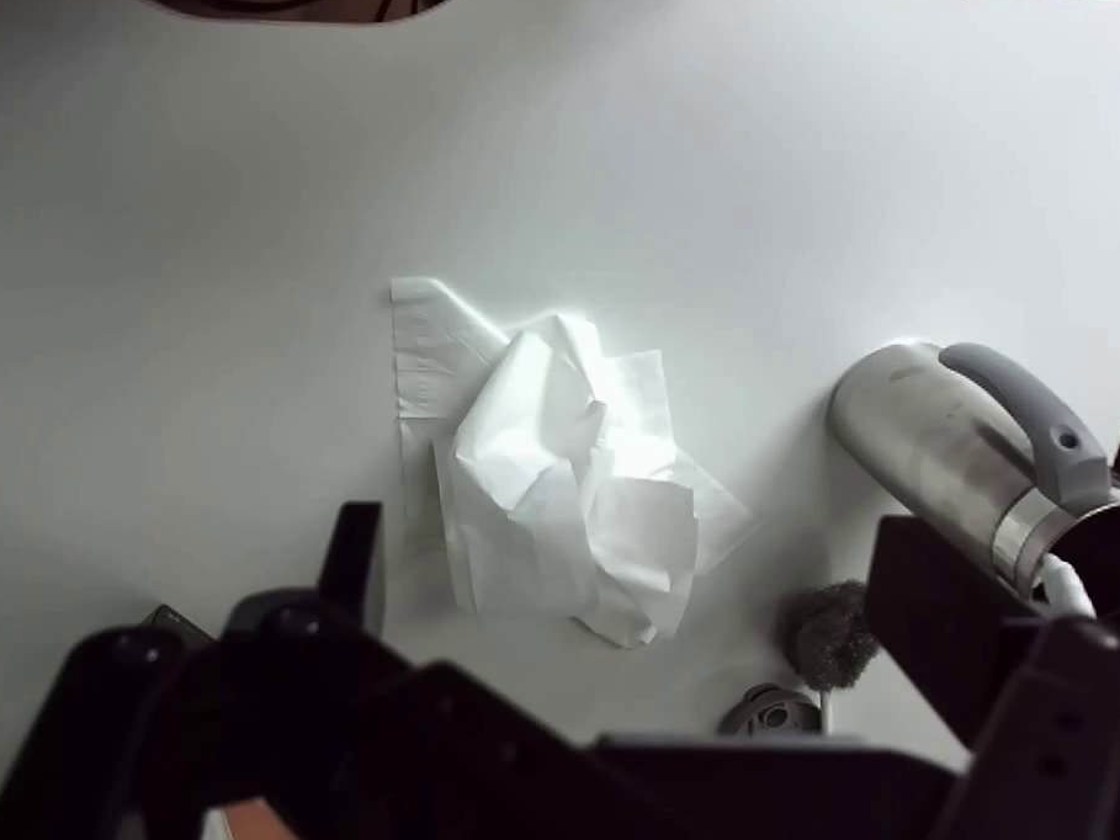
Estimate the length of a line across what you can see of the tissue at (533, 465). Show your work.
Real size ≈ 27.8 cm
Opposite edges: (401, 432), (753, 521)
Size in pixels = √((753 − 401)² + (521 − 432)²) = 363 px
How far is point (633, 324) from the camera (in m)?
0.63
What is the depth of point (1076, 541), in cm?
44.4
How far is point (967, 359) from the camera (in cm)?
56.1
